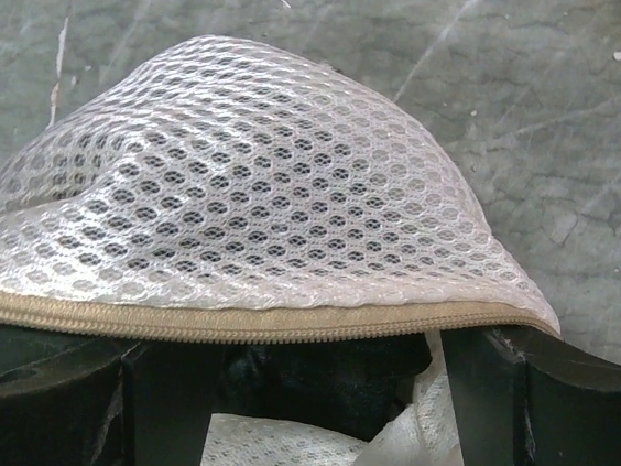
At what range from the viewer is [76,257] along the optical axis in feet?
0.312

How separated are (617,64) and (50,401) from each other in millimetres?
170

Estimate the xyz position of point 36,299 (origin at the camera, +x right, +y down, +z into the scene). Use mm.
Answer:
(-51, 12, 94)

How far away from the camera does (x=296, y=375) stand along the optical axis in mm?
156

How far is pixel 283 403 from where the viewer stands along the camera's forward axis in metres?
0.161

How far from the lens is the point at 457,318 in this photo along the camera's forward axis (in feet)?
0.320

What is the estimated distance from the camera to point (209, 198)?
0.098 m

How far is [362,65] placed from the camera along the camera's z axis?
6.68 inches

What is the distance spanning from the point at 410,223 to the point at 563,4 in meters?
0.100

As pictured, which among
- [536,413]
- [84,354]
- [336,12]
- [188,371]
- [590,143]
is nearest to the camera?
[536,413]

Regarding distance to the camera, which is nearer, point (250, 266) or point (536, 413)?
point (536, 413)

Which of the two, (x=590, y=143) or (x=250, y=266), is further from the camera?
(x=590, y=143)

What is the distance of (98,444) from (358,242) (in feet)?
0.193

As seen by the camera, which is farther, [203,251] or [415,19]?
[415,19]

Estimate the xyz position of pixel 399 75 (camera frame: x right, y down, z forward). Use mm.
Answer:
(31, -56, 166)

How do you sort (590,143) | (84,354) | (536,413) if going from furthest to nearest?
(590,143) > (84,354) > (536,413)

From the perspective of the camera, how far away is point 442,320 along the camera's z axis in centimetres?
9.7

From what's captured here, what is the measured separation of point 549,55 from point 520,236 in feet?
0.199

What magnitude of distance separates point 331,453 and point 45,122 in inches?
7.22

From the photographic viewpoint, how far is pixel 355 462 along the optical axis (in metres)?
0.151

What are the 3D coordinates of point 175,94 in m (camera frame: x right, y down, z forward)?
(-0.031, -0.032, 0.113)

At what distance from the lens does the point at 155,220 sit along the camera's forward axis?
0.312ft

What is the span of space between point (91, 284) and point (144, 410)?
0.025 meters
